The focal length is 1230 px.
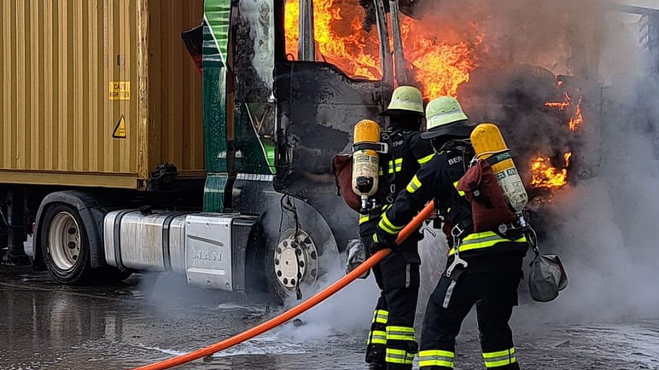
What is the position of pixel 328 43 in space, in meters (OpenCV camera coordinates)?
(-0.01, -1.10, 9.52)

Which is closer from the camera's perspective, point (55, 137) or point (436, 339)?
point (436, 339)

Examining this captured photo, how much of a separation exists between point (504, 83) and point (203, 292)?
3971 mm

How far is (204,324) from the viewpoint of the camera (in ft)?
32.1

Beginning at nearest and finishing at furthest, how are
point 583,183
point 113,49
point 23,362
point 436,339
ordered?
point 436,339 → point 23,362 → point 583,183 → point 113,49

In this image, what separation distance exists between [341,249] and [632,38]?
3.29 meters

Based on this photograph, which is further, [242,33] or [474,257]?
[242,33]

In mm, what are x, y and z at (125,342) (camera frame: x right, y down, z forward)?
(-1482, 1143, 8889)

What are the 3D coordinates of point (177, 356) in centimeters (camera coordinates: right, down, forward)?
(-98, 112, 797)

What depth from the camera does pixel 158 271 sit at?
11202mm

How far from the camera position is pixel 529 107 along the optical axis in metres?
9.18

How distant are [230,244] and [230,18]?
191cm

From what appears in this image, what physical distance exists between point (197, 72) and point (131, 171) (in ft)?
3.69

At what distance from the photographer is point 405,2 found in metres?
9.33

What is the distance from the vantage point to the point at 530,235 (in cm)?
652

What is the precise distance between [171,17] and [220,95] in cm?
112

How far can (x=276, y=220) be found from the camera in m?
10.1

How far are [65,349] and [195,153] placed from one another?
11.0ft

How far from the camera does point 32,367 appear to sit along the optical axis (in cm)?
786

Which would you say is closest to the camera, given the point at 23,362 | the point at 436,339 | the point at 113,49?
the point at 436,339

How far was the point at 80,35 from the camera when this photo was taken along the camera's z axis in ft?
38.5

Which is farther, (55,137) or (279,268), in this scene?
(55,137)

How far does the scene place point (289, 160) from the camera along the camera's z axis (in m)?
9.57
